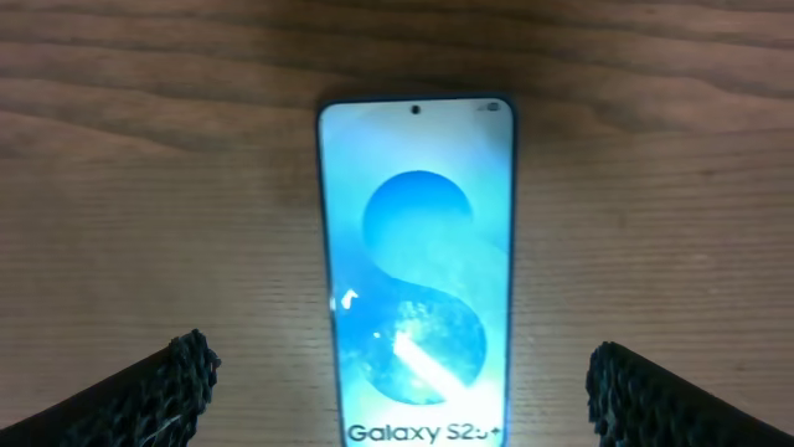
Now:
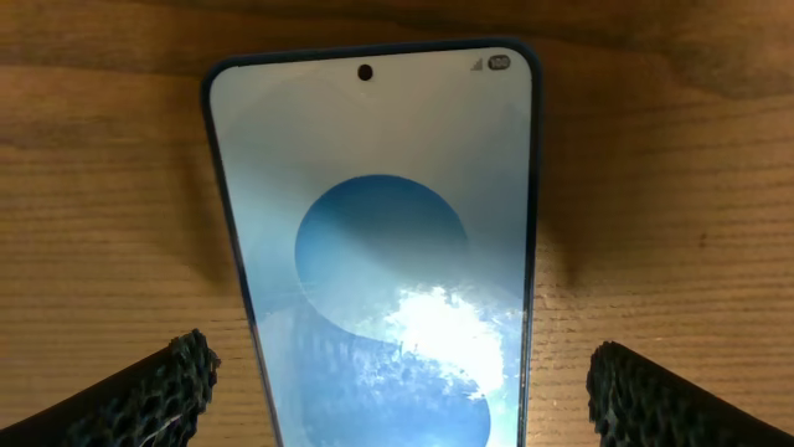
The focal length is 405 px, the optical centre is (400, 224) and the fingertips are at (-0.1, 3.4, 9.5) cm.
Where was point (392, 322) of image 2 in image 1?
[422, 270]
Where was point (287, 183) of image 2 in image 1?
[362, 174]
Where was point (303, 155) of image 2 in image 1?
[373, 159]
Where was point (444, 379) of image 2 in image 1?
[455, 313]
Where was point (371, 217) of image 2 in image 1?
[412, 198]
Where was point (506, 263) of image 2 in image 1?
[498, 230]
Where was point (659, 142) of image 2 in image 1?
[587, 157]
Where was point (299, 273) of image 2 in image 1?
[361, 236]
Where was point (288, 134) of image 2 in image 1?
[366, 145]
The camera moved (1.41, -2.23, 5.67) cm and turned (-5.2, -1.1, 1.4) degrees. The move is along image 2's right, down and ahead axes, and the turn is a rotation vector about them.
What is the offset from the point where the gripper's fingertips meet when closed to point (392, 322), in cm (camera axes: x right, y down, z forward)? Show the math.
In image 1: (422, 270)
Lens distortion: small
Without the rotation = (422, 270) rotated by (5.2, 1.1, -1.4) degrees = (430, 232)
Disparity in y = 232 - 322 = -90 px
Pixels from centre = 232 - 224 = 8 px
Depth = (focal length × move down - pixels from centre × move ahead) / disparity = (405 × (-2.23) - 8 × 5.67) / (-90) = (-903.15 - 45.36) / (-90) = -948.51 / (-90) = 10.5 cm
Right of the camera = (x - centre x) × depth / focal length = (392 - 400) × 10.5 / 405 = -0.2 cm
Down from the camera = (y - centre y) × depth / focal length = (322 - 224) × 10.5 / 405 = 2.5 cm
Offset = (right, down, depth) - fingertips = (-0.2, 2.5, 10.5) - (-0.1, 3.4, 9.5) = (-0.1, -0.9, 1.0) cm
Between the fingers? maybe
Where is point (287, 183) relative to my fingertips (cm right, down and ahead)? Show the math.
In image 1: (362, 174)
Lens distortion: small
Without the rotation = (362, 174) rotated by (5.2, 1.1, -1.4) degrees = (368, 137)
Disparity in x = 368 - 287 = 81 px
Pixels from centre = 368 - 400 = -32 px
Depth = (focal length × move right - pixels from centre × move ahead) / disparity = (405 × 1.41 - (-32) × 5.67) / 81 = (571.05 - (-181.44)) / 81 = 752.49 / 81 = 9.3 cm
Right of the camera = (x - centre x) × depth / focal length = (287 - 400) × 9.3 / 405 = -2.6 cm
Down from the camera = (y - centre y) × depth / focal length = (183 - 224) × 9.3 / 405 = -0.9 cm
Offset = (right, down, depth) - fingertips = (-2.6, -0.9, 9.3) - (-0.1, 3.4, 9.5) = (-2.5, -4.3, -0.2) cm
Between the fingers? no
